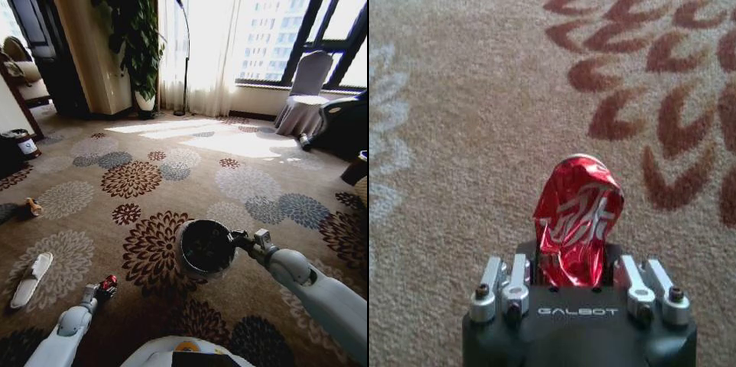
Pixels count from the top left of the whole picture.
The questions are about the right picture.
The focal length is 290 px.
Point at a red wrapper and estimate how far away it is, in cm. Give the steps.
Location: (576, 218)
Opposite edges: (535, 210), (609, 231)
Size in the image = √((609 - 535)² + (231 - 210)²) = 77 px
Actual size ≈ 4.6 cm
Distance from the camera = focal length · actual size / size in the image = 290 · 4.6 / 77 = 17.3 cm
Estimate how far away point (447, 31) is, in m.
0.379
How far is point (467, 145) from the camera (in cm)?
28.2
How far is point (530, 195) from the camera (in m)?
0.247
